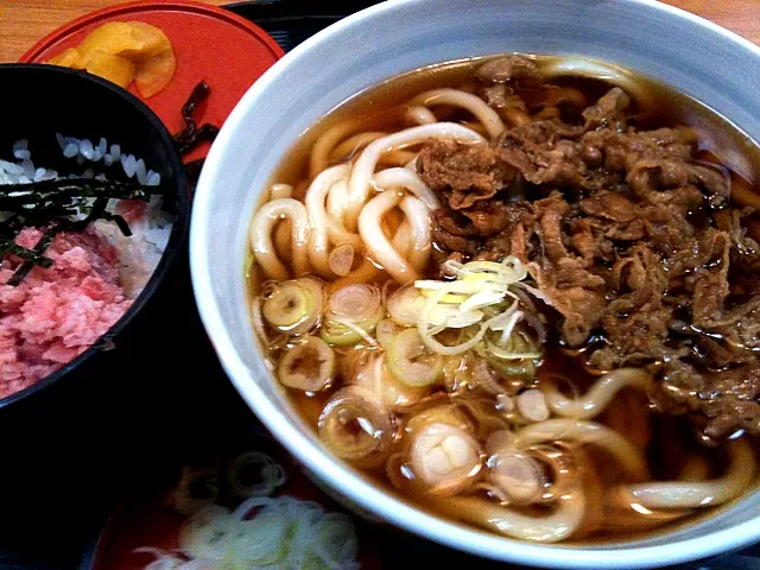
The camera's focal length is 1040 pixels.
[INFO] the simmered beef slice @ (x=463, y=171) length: 3 cm
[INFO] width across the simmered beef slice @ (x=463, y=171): 2 cm
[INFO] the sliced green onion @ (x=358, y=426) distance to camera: 29 cm
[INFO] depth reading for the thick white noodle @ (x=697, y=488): 28 cm
